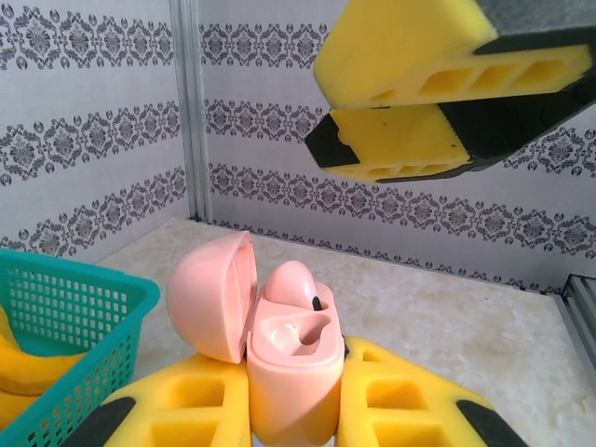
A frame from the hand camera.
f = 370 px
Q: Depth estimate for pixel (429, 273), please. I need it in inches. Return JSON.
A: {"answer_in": 24.0}
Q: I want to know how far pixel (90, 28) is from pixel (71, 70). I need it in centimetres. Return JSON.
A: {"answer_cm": 7.3}
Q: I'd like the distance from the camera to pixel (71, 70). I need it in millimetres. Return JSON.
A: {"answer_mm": 513}
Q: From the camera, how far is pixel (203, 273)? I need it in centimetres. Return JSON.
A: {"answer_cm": 7.1}
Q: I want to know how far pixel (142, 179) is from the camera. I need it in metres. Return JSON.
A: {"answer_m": 0.680}
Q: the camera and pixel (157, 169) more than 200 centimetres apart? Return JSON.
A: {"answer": false}
